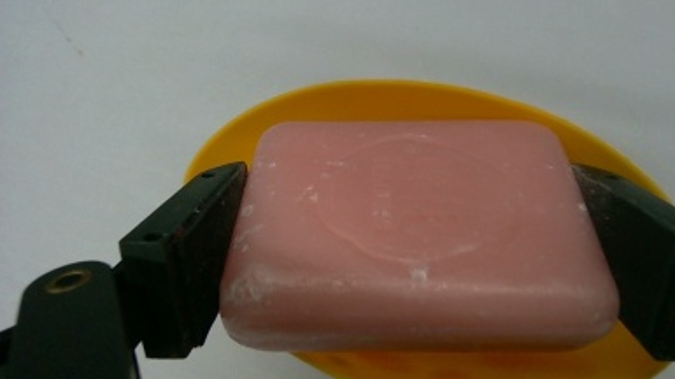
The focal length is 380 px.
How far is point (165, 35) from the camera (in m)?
0.200
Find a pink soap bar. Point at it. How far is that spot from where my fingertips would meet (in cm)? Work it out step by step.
Where the fingertips would meet: at (401, 190), depth ≈ 11.2 cm
Pink soap bar: at (416, 243), depth ≈ 7.1 cm
Ahead = object depth - fingertip depth = 7.1 - 11.2 = -4.1 cm
Right of the fingertips ≈ 0.0 cm
Down from the fingertips ≈ 0.7 cm
Straight-line distance = √(ahead² + right² + down²) = √((-4.1)² + 0.0² + 0.7²) = 4.2 cm
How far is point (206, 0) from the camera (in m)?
0.203
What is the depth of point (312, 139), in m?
0.087
